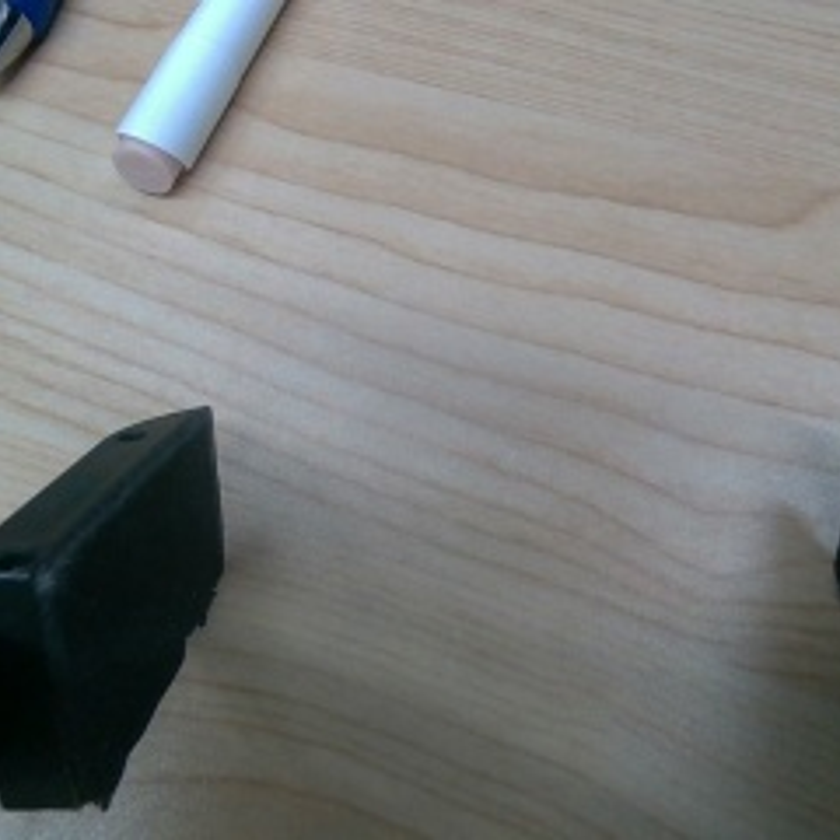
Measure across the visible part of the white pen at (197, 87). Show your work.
Actual size: about 1.3 cm
Opposite edges: (158, 63), (226, 105)
Size in pixels = sqrt((226 - 158)^2 + (105 - 63)^2) = 80 px
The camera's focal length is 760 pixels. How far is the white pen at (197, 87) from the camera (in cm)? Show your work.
Depth = focal length * actual size / size in pixels = 760 * 1.3 / 80 = 12.3 cm
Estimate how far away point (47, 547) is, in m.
0.062
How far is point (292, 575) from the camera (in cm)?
10.8
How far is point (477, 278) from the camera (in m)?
0.124
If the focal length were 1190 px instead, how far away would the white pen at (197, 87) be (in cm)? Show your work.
Depth = focal length * actual size / size in pixels = 1190 * 1.3 / 80 = 19.3 cm
